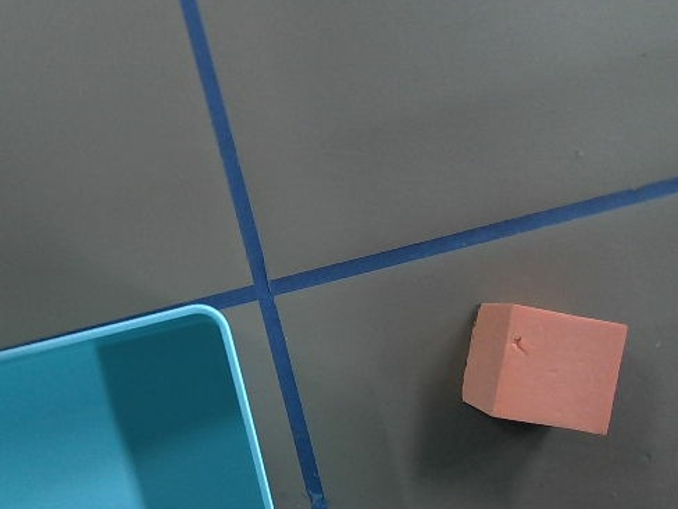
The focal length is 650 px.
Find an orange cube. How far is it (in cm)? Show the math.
Pixel: (542, 367)
Opposite edges: (468, 353), (615, 380)
Apparent size = sqrt((615 - 468)^2 + (380 - 353)^2) = 149 px
Actual size: about 8.0 cm
Distance = focal length * actual size / apparent size = 650 * 8.0 / 149 = 34.9 cm
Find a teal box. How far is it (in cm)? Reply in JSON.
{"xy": [59, 494], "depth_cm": 39.9}
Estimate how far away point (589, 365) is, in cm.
34.0
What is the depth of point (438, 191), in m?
0.39
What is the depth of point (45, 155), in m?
0.39
